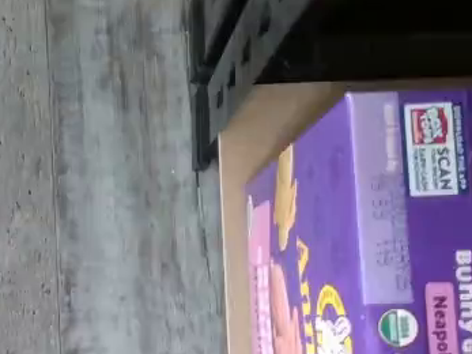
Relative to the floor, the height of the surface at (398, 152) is 274 mm.
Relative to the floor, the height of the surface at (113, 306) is 0 mm.
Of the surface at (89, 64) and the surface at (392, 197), the surface at (89, 64) is lower.
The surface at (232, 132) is 74 mm above the floor.
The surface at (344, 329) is 253 mm above the floor.
